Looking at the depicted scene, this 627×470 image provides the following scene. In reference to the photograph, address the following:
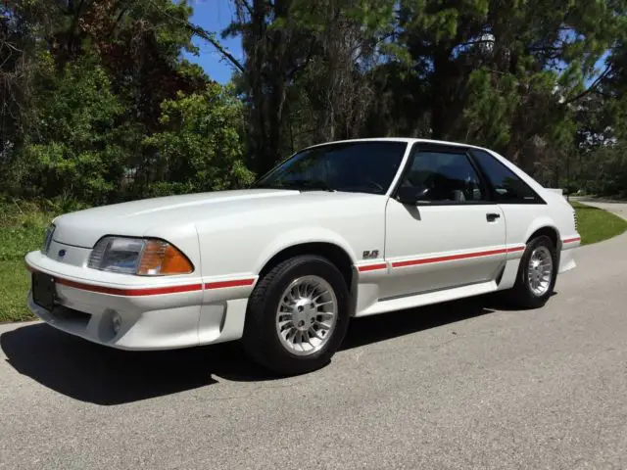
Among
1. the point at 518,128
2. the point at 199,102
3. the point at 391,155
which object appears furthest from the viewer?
the point at 518,128

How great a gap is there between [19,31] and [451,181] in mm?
10383

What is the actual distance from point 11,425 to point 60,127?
1074 cm

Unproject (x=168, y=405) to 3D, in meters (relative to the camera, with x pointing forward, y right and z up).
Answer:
(3.50, -0.87, -1.02)

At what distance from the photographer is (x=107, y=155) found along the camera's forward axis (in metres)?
13.3

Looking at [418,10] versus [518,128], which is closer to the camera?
[418,10]

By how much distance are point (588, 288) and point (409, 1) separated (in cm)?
953

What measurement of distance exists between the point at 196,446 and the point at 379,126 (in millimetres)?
14623

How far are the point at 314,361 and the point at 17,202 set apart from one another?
34.0 ft

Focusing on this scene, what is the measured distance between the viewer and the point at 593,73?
17.5m

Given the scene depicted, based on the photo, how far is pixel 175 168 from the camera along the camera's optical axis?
13.2 m

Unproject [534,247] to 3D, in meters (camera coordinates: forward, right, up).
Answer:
(5.91, 2.22, -0.12)

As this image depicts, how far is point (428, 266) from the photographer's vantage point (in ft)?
15.5

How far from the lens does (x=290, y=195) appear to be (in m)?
4.52

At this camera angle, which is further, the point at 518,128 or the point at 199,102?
the point at 518,128

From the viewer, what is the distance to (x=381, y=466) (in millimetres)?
2801

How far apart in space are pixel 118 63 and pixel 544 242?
1353 cm

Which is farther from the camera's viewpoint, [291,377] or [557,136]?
[557,136]

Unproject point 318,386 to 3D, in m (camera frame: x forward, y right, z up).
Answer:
(3.85, 0.04, -0.99)

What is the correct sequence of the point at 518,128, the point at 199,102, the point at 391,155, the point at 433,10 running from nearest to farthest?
1. the point at 391,155
2. the point at 199,102
3. the point at 433,10
4. the point at 518,128

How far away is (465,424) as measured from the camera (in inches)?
129

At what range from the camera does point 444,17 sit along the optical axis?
1467 cm

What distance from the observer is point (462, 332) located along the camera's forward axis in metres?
5.21
